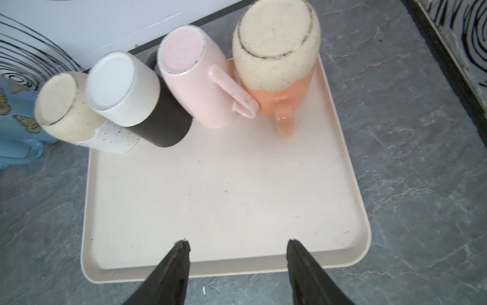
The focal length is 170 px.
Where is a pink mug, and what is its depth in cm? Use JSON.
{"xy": [194, 87], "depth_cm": 17.1}
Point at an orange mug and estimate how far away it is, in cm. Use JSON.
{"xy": [279, 79], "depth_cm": 16.0}
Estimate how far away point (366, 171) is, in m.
0.197
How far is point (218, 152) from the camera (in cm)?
24.3
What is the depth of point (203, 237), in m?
0.224
